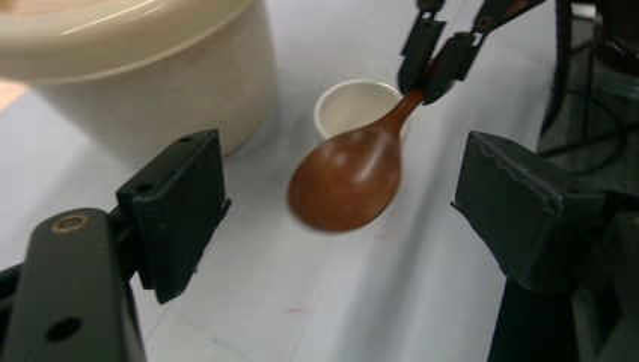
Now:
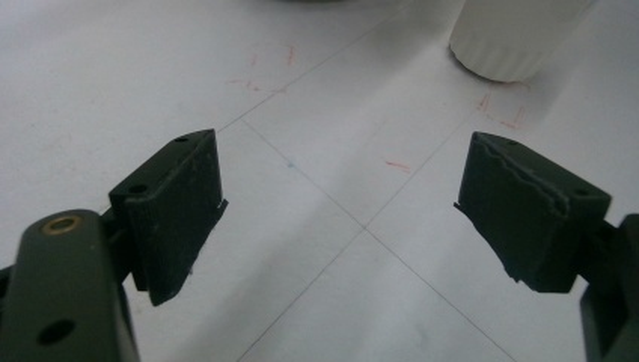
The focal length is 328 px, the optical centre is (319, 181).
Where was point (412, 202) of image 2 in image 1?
[313, 342]
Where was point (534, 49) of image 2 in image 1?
hidden
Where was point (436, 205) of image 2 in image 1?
[332, 339]
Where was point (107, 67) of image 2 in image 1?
hidden
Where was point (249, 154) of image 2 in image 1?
[182, 342]
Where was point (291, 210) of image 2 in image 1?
out of view
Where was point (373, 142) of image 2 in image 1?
[276, 294]
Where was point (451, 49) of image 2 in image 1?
hidden
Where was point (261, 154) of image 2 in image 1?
[191, 338]
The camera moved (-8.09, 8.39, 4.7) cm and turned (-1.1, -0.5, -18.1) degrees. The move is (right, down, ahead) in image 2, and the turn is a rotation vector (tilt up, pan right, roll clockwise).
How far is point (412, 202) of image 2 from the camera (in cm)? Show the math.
Same point in image 1: (313, 342)
Lens distortion: small
Without the rotation = (313, 342) rotated by (1.1, 0.5, 18.1) degrees = (268, 325)
Disparity in x = 268 − 412 = -144 px
Pixels from centre = 268 − 319 = -51 px
Depth = (focal length × move right − pixels from centre × move ahead) ÷ disparity = (328 × (-8.09) − (-51) × 4.7) ÷ (-144) = (-2653.52 − (-239.7)) ÷ (-144) = -2413.82 ÷ (-144) = 16.8 cm
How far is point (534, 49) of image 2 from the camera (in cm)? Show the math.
Same point in image 1: hidden, so can't triangulate
Estimated depth ≈ 18.7 cm
